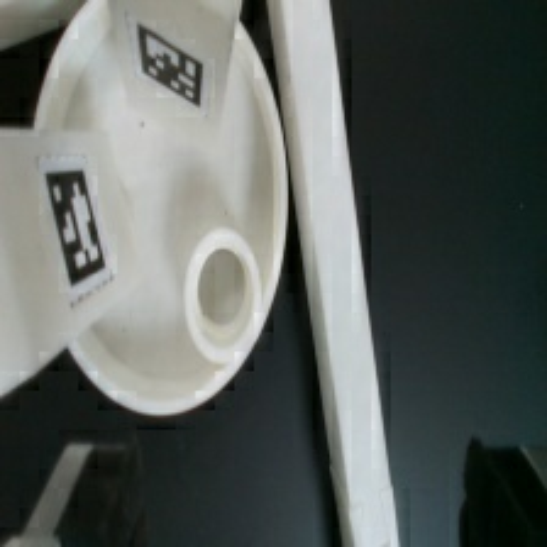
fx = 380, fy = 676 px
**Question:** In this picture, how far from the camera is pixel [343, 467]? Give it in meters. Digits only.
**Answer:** 0.180

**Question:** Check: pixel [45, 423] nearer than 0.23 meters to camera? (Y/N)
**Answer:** Y

